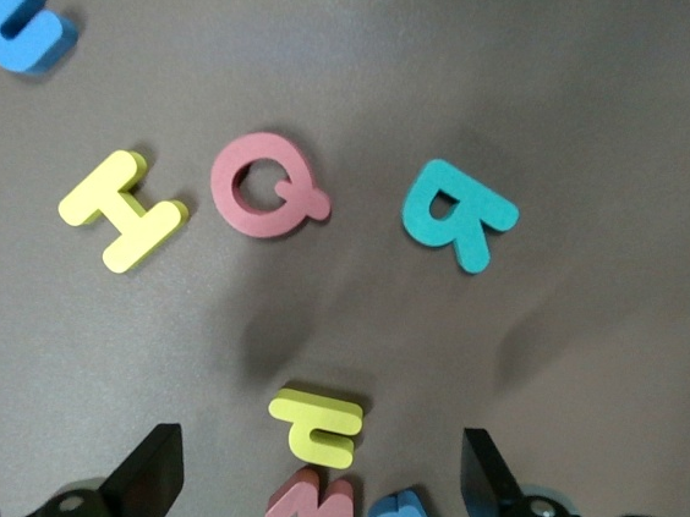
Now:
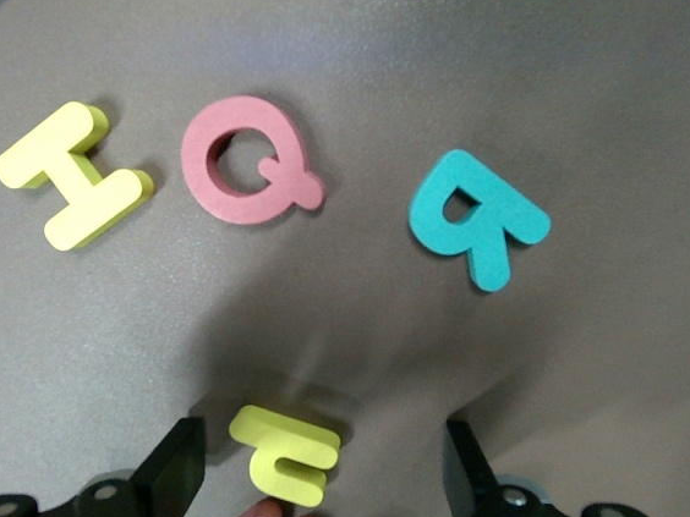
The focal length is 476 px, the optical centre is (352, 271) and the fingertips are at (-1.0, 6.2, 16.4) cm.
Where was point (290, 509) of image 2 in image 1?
[326, 472]
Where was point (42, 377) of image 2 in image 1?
[105, 381]
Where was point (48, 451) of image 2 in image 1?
[115, 444]
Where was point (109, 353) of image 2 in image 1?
[161, 356]
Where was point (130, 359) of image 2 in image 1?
[179, 359]
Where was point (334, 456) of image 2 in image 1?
[359, 424]
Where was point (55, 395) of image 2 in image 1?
[118, 395]
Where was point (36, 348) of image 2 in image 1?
[99, 357]
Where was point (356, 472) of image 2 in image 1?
[378, 436]
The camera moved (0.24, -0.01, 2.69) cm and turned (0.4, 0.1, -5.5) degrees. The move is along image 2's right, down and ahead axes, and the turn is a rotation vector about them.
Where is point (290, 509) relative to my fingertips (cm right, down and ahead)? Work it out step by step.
Match in image 1: (326, 472)
Lens distortion: small
Corrected for the turn = (326, 472) rotated by (-0.4, -0.1, 5.5) degrees = (306, 472)
Shift in y = 472 - 509 = -37 px
Pixels from centre = 472 - 271 = 201 px
Depth = (focal length * move down - pixels from centre * move ahead) / shift = (476 * (-0.01) - 201 * 2.69) / (-37) = (-4.76 - 540.69) / (-37) = -545.45 / (-37) = 14.7 cm
Right of the camera = (x - centre x) * depth / focal length = (290 - 352) * 14.7 / 476 = -1.9 cm
Down from the camera = (y - centre y) * depth / focal length = (509 - 271) * 14.7 / 476 = 7.3 cm
From the fingertips = (right, down, depth) - fingertips = (-1.9, 7.3, 14.7) - (-1.0, 6.2, 16.4) = (-0.9, 1.1, -1.7) cm
If I closed now, would that point be between the fingertips? maybe
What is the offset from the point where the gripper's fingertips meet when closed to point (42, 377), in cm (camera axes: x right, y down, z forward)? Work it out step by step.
Match in image 1: (105, 381)
Lens distortion: small
Corrected for the turn = (105, 381) rotated by (-0.4, -0.1, 5.5) degrees = (94, 360)
Shift in x = 94 - 42 = 52 px
Pixels from centre = 94 - 352 = -258 px
Depth = (focal length * move right - pixels from centre * move ahead) / shift = (476 * 0.24 - (-258) * 2.69) / 52 = (114.24 - (-694.02)) / 52 = 808.26 / 52 = 15.5 cm
Right of the camera = (x - centre x) * depth / focal length = (42 - 352) * 15.5 / 476 = -10.1 cm
Down from the camera = (y - centre y) * depth / focal length = (377 - 271) * 15.5 / 476 = 3.5 cm
From the fingertips = (right, down, depth) - fingertips = (-10.1, 3.5, 15.5) - (-1.0, 6.2, 16.4) = (-9.1, -2.7, -0.9) cm
If I closed now, would that point be between the fingertips? no
